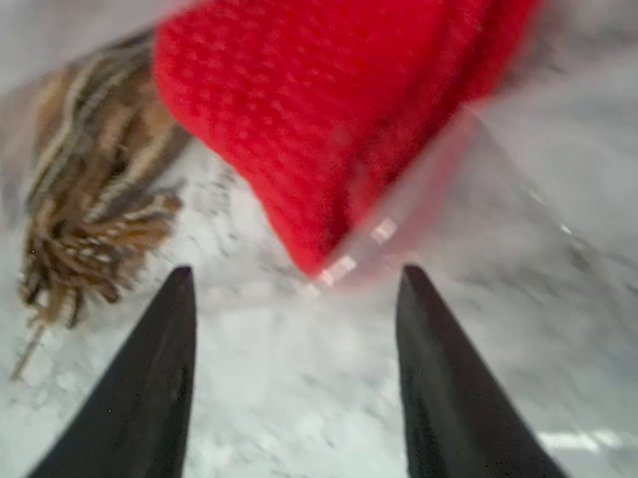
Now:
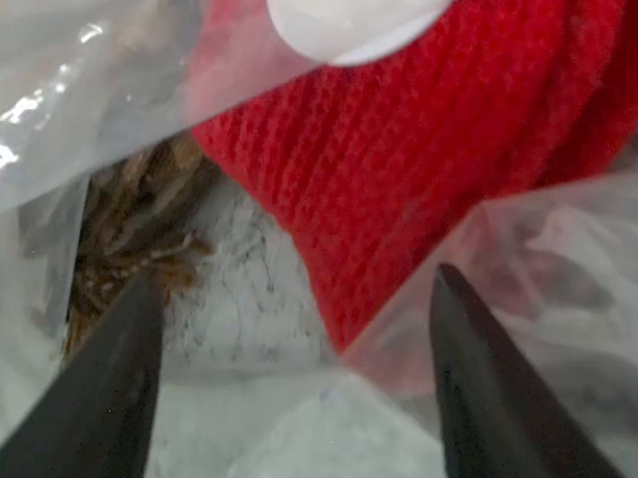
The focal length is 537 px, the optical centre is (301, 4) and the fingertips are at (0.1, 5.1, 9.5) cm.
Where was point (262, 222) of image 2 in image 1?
[224, 180]
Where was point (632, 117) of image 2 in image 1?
[506, 59]
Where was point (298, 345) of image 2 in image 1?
[258, 281]
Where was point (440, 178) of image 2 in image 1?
[361, 108]
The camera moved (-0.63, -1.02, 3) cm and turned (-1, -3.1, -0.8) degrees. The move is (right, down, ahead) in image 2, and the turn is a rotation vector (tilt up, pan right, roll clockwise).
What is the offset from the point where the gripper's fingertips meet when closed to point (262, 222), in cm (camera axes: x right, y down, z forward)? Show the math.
In image 1: (224, 180)
Lens distortion: small
Without the rotation = (224, 180) rotated by (1, 3.1, 0.8) degrees = (251, 168)
Shift in y = 168 - 222 = -54 px
Pixels from centre = 168 - 4 = 164 px
Depth = (focal length * move down - pixels from centre * move ahead) / shift = (537 * (-1.02) - 164 * 3) / (-54) = (-547.74 - 492) / (-54) = -1039.74 / (-54) = 19.3 cm
Right of the camera ~ -1.4 cm
Down from the camera ~ 7.3 cm
Offset = (right, down, depth) - fingertips = (-1.4, 7.3, 19.3) - (0.1, 5.1, 9.5) = (-1.5, 2.2, 9.8) cm
Between the fingers? no
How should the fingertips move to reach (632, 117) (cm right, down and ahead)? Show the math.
In image 1: (506, 59)
Lens distortion: small
Without the rotation = (506, 59) rotated by (1, 3.1, 0.8) degrees = (539, 54)
Shift in x = 539 - 632 = -93 px
Pixels from centre = 539 - 301 = 238 px
Depth = (focal length * move right - pixels from centre * move ahead) / shift = (537 * (-0.63) - 238 * 3) / (-93) = (-338.31 - 714) / (-93) = -1052.31 / (-93) = 11.3 cm
Right of the camera ~ 7.0 cm
Down from the camera ~ 2.2 cm
Offset = (right, down, depth) - fingertips = (7.0, 2.2, 11.3) - (0.1, 5.1, 9.5) = (6.9, -2.9, 1.8) cm
Between the fingers? no
